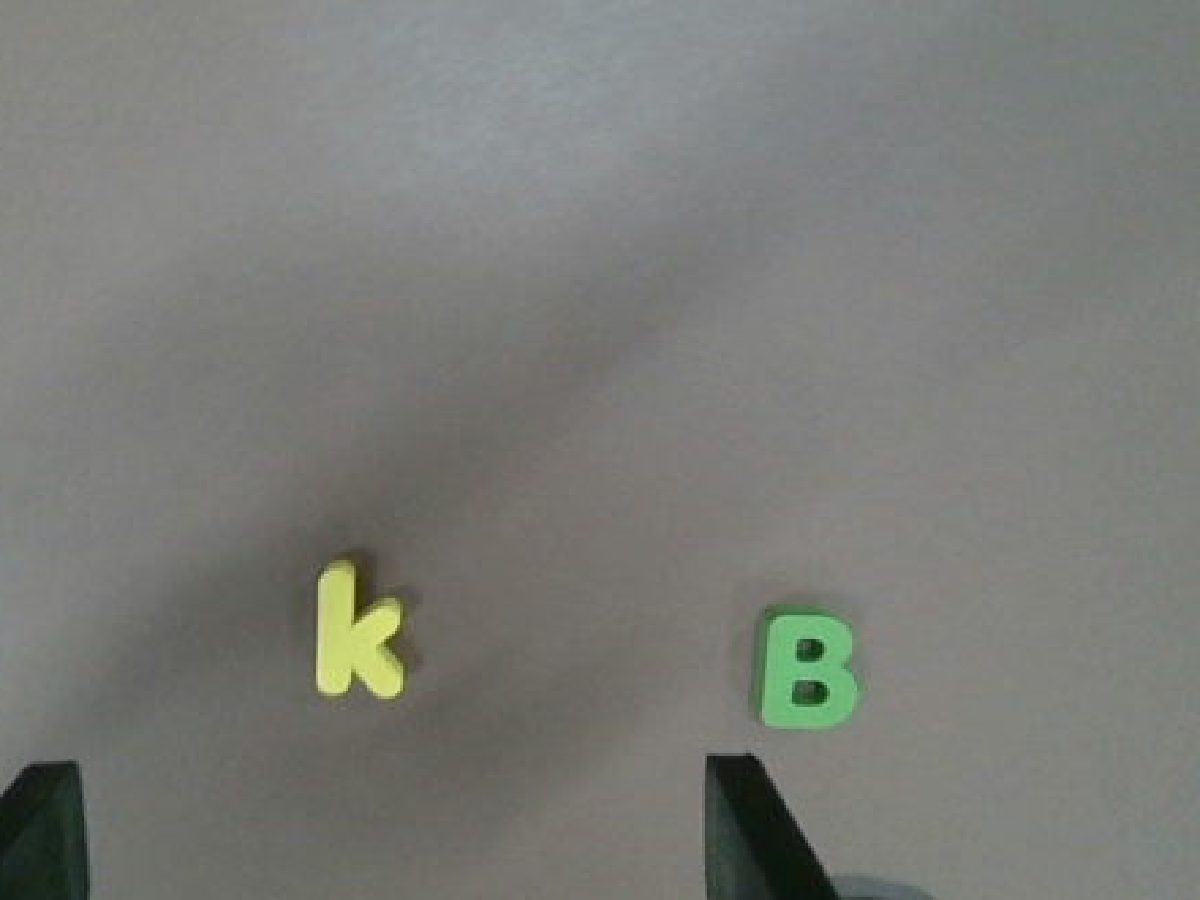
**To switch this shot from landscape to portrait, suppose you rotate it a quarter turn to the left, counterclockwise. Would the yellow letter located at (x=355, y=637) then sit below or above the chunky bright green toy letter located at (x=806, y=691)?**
Below

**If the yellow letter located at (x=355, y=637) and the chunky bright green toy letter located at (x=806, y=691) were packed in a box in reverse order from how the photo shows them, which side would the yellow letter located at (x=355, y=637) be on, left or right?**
Right

